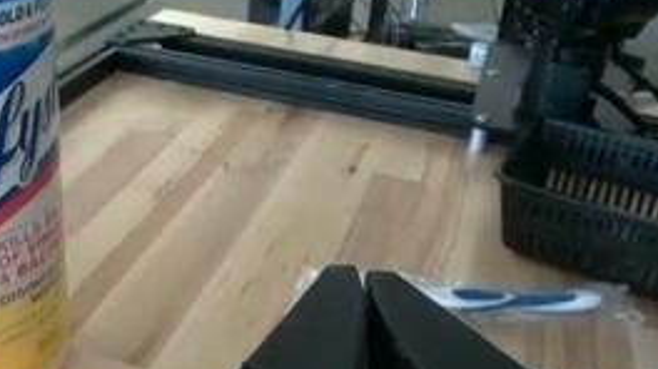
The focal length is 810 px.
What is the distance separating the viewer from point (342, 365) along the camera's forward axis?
76 mm

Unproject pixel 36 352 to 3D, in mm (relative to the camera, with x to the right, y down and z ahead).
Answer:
(-123, 70, 332)

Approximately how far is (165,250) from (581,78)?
328 mm

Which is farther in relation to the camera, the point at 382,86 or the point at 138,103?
the point at 382,86

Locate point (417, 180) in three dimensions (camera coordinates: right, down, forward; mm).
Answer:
(60, -3, 565)

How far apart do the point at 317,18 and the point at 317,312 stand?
1.801 metres

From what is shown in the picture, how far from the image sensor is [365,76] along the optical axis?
0.694 metres

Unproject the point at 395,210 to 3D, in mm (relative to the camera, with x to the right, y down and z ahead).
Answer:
(42, 17, 526)

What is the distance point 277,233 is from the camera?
1.595 feet

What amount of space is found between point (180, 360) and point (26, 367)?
0.075 metres

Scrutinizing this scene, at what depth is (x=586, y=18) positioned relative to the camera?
1.838 ft

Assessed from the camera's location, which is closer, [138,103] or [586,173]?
[586,173]

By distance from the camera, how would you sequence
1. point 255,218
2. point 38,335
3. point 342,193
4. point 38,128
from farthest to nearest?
point 342,193, point 255,218, point 38,335, point 38,128

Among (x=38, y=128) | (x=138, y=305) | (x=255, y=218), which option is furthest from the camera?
(x=255, y=218)

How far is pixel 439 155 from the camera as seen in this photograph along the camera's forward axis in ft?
1.973

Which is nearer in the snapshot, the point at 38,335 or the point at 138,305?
the point at 38,335

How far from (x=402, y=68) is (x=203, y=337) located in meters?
0.385

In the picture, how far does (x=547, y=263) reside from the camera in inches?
18.93

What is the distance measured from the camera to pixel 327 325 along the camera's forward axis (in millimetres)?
86

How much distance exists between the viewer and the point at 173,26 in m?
0.743

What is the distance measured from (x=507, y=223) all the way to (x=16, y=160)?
29.5cm

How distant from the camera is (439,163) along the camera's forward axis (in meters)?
0.593

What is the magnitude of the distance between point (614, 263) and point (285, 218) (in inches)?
7.57
